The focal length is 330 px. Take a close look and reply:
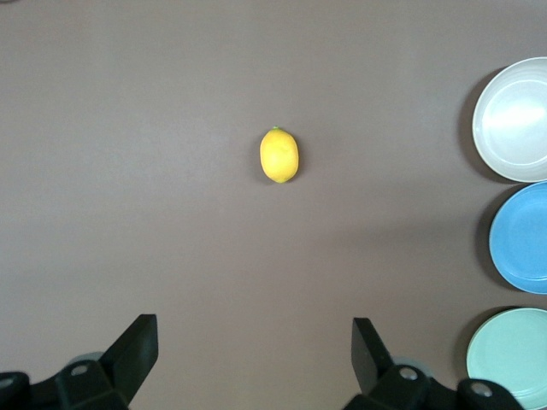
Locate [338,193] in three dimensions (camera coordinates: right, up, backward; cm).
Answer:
(10.9, 2.7, -58.4)

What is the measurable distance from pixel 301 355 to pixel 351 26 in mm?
592

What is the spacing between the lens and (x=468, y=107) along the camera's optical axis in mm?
554

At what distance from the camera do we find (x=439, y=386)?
0.350 ft

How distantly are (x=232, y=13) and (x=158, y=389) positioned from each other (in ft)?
2.327

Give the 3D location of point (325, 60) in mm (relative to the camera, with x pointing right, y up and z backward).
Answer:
(82, 250, -555)

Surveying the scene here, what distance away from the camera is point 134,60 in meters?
0.568

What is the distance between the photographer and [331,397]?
635 mm

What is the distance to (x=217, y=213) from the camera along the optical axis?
1.961ft

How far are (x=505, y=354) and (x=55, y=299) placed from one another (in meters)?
0.852

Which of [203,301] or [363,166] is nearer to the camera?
[363,166]

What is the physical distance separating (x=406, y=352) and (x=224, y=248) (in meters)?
0.391

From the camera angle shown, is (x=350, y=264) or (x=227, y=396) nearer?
(x=350, y=264)

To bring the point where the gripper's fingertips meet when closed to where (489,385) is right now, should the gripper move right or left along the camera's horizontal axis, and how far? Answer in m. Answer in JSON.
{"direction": "right", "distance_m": 0.073}

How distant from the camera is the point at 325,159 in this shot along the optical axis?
0.577 metres

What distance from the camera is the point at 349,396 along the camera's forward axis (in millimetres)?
633

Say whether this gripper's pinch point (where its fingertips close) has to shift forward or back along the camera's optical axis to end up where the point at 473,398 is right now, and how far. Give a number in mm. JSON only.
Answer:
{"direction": "back", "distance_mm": 72}

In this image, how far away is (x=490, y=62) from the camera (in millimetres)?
543

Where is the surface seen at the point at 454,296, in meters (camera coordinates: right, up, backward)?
(0.324, -0.161, -0.599)

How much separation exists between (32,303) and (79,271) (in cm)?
12.1

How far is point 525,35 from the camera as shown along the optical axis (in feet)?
1.758

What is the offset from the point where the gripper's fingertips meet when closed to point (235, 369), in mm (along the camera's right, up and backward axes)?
(-68, -248, -472)

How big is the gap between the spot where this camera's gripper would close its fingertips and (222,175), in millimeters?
449

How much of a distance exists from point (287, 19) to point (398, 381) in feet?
1.906
